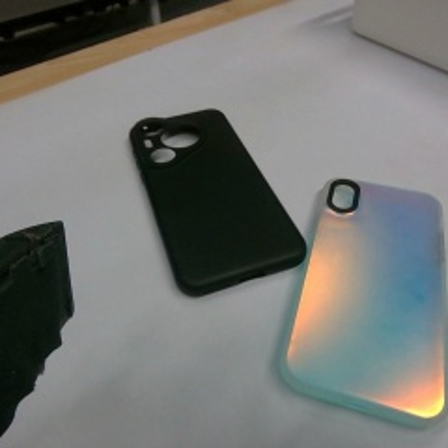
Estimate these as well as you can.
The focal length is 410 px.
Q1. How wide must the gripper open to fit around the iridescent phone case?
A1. about 7.7 centimetres

